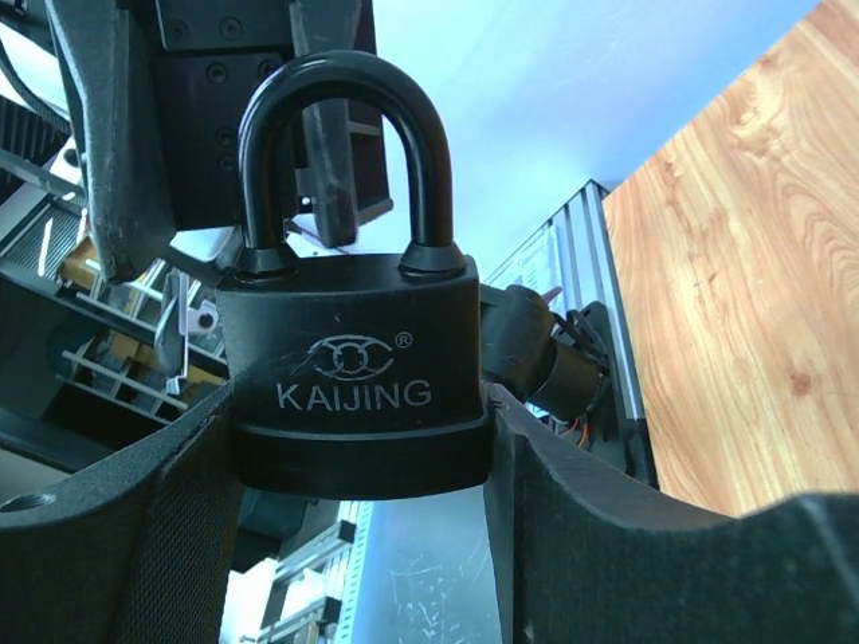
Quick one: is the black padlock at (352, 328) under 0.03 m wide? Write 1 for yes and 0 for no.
0
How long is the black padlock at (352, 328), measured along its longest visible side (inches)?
3.3 in
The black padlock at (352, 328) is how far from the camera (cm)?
10.9 cm
